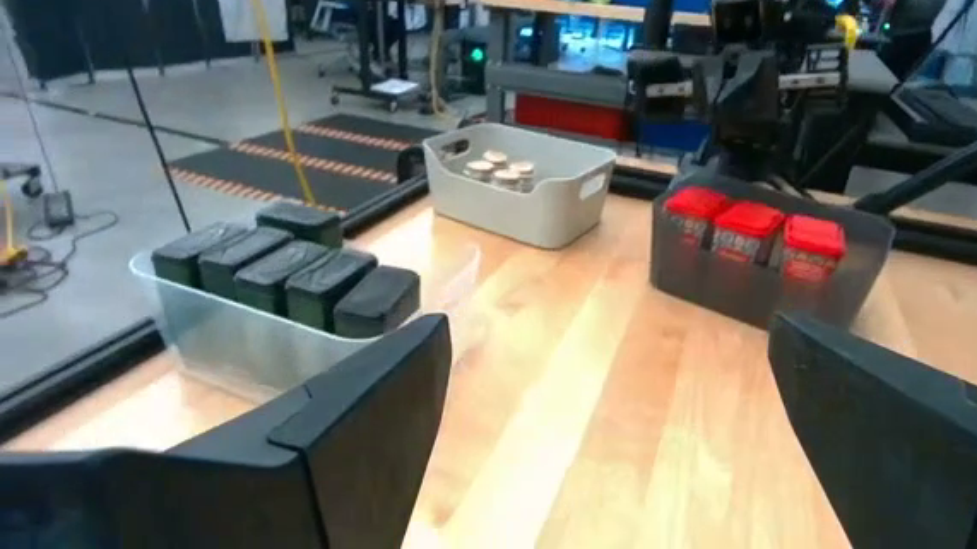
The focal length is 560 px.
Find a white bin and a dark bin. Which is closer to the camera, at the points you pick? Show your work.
White bin: pixel (556, 206), depth ≈ 56.1 cm
Dark bin: pixel (858, 267), depth ≈ 44.9 cm
Comparison: 44.9 < 56.1
Answer: dark bin
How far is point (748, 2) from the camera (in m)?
0.482
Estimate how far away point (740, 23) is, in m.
0.495
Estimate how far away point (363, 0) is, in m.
4.255
